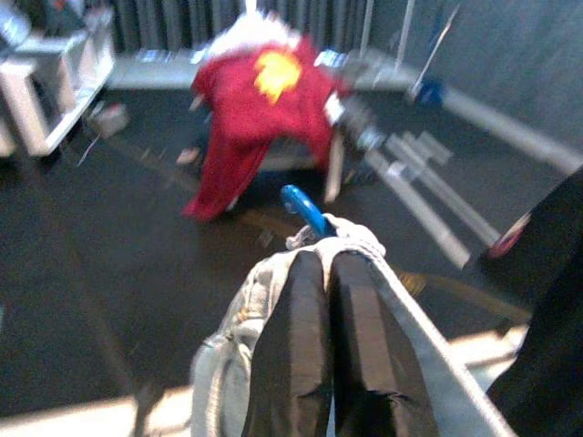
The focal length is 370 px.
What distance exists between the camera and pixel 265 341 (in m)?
0.070

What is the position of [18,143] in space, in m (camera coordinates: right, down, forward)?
(-0.308, -0.087, 0.411)

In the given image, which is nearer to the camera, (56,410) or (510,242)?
(510,242)

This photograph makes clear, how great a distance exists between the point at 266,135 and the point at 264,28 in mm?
709

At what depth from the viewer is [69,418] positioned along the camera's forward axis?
2.796ft

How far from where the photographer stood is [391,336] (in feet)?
0.221

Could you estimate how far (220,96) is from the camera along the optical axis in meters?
1.262

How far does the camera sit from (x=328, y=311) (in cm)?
7.4

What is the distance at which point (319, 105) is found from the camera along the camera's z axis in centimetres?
126.8

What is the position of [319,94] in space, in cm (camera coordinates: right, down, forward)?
(8.3, -44.1, 128.7)

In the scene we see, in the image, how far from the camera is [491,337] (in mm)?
1094

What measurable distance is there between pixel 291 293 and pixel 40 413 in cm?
106.7

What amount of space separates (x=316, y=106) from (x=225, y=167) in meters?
0.378

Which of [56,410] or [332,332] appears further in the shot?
[56,410]

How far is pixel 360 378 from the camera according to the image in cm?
6.2

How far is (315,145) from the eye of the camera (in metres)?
1.260

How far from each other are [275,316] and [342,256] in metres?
0.026

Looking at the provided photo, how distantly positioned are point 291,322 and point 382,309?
1.9 centimetres

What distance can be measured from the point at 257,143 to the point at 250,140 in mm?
30

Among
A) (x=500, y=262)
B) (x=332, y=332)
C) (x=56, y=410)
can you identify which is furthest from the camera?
(x=56, y=410)

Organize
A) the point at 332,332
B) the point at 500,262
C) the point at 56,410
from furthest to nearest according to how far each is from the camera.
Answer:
the point at 56,410, the point at 500,262, the point at 332,332

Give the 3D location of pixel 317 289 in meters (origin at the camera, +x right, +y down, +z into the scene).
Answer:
(0.005, 0.014, 0.076)
